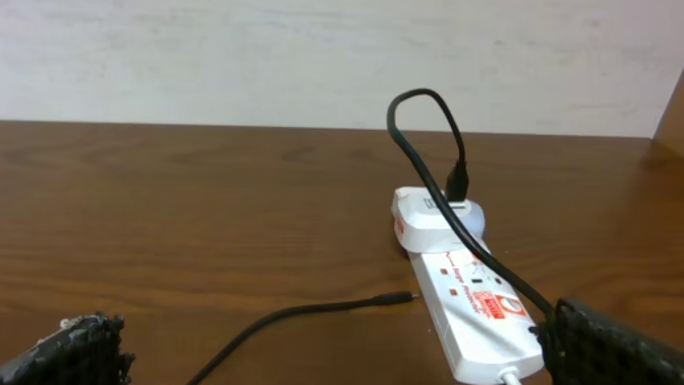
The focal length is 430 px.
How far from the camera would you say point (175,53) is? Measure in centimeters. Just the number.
54.0
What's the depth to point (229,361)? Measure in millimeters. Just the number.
276
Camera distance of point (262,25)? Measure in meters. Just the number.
0.536
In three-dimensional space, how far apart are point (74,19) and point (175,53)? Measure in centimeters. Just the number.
12.4
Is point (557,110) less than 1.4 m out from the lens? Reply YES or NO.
YES
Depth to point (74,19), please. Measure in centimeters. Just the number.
50.7
